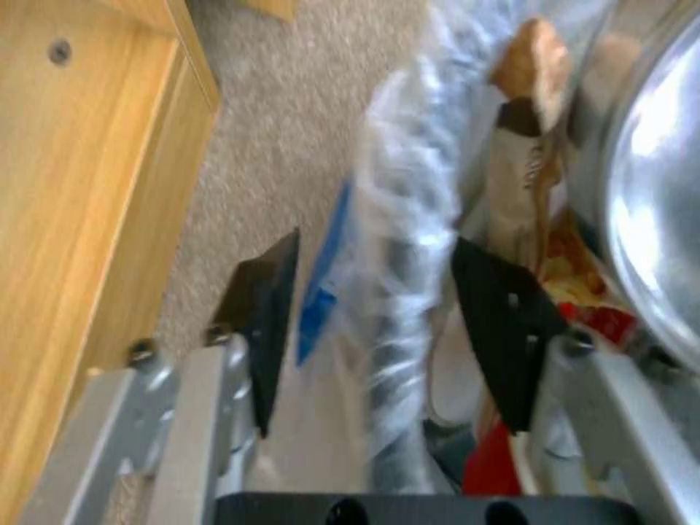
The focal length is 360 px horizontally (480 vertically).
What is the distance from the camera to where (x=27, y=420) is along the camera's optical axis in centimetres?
21.2

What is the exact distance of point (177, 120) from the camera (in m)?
0.27

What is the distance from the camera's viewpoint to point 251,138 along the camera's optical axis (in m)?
0.34

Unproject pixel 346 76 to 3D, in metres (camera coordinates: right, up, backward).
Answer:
(-0.002, 0.144, -0.360)

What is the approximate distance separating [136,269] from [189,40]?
13.4 cm

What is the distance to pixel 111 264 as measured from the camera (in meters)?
0.23

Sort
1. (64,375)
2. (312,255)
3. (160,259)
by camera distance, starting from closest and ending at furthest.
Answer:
(64,375), (160,259), (312,255)

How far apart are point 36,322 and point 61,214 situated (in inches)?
2.11

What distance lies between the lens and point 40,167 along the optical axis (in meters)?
0.23

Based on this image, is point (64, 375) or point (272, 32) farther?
point (272, 32)

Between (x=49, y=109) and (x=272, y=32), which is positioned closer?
(x=49, y=109)

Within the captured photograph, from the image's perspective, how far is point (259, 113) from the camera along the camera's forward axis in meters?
0.35

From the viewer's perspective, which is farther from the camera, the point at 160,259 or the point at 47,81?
the point at 160,259

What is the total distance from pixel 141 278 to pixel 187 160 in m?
0.09

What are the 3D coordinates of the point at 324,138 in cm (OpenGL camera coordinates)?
(-2.3, 9.3, -35.0)

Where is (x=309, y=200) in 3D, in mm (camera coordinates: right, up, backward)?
(-37, 47, -342)

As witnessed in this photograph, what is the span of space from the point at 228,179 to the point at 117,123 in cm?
10.7

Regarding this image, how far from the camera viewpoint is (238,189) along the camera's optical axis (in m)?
0.34

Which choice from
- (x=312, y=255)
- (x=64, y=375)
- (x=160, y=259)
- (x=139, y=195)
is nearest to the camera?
(x=64, y=375)

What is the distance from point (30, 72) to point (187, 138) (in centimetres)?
10.2

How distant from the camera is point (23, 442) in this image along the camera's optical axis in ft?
0.69

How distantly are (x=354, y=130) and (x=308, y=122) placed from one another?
45 millimetres

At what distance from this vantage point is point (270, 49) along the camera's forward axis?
14.01 inches
